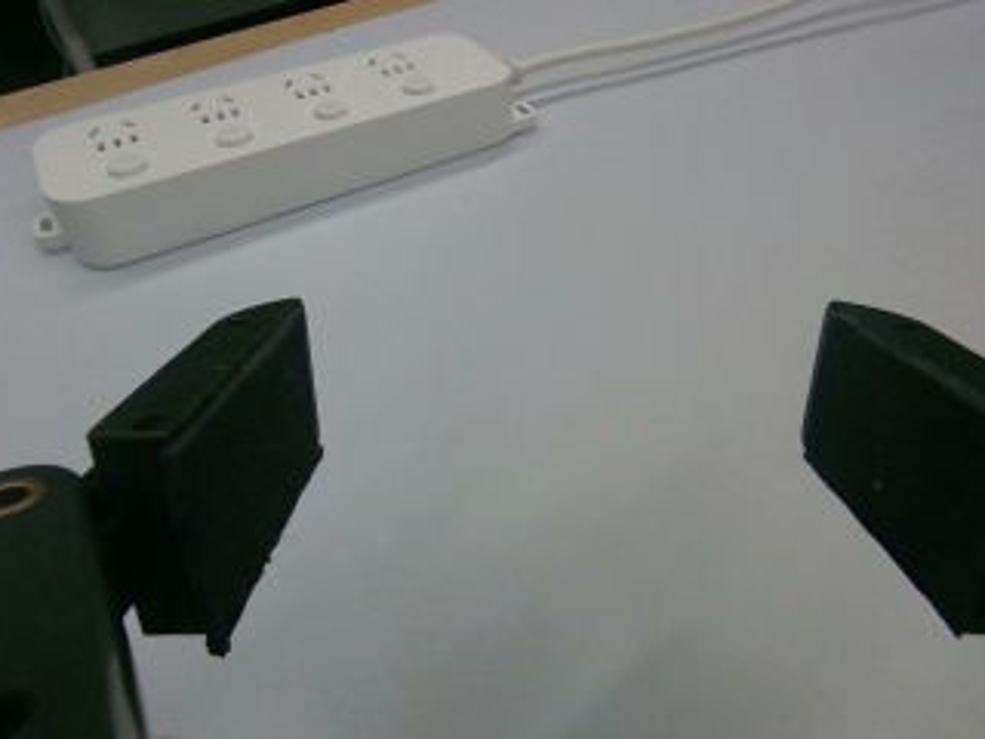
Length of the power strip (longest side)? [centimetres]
19.5 centimeters.
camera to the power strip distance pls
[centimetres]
25.5 centimeters.
